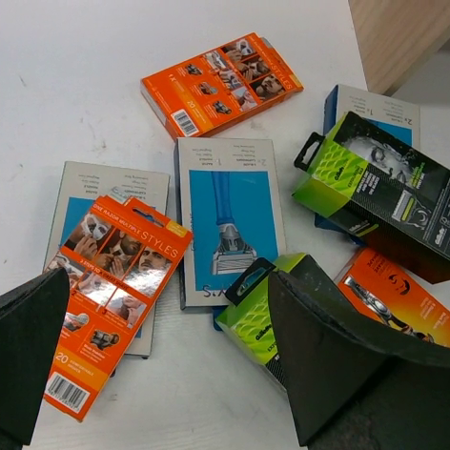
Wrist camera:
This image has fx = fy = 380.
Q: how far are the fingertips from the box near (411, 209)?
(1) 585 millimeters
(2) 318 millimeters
2
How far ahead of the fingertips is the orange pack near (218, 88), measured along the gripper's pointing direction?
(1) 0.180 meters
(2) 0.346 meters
2
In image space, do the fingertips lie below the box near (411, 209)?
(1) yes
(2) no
1
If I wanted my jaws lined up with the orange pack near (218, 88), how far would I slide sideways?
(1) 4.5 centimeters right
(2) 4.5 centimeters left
1
